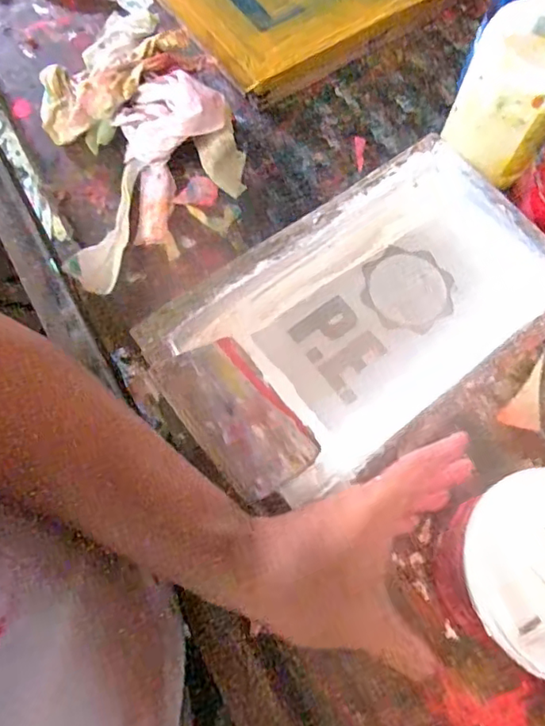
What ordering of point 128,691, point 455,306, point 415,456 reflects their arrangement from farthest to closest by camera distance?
point 455,306
point 415,456
point 128,691

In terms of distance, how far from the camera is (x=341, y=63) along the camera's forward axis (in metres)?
0.62

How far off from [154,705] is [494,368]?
332mm

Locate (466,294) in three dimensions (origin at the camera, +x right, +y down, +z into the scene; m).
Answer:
(0.185, -0.067, 0.534)

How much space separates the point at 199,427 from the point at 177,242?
219 mm

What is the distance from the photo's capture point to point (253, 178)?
0.59 m

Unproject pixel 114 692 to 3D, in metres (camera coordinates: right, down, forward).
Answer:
(-0.081, 0.168, 0.330)

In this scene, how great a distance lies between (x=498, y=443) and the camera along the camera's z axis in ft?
1.62

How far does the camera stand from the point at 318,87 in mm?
622

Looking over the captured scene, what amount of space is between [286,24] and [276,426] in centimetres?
44.9

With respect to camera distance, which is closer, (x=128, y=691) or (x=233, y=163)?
(x=128, y=691)

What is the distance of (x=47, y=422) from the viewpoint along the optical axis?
0.33 metres

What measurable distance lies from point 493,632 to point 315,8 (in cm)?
63.5

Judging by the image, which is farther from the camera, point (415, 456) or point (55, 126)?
point (55, 126)

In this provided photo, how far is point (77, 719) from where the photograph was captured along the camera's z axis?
302mm

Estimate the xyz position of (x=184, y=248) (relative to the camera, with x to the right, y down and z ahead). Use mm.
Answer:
(-86, -115, 557)

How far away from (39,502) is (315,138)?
0.46m

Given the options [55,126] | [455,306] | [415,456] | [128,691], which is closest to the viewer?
[128,691]

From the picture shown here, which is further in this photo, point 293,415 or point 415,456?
point 293,415

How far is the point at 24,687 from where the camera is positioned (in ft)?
0.95

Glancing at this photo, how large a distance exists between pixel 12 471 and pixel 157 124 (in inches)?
13.71

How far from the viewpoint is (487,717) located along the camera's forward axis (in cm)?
44.5

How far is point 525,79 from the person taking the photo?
1.475ft
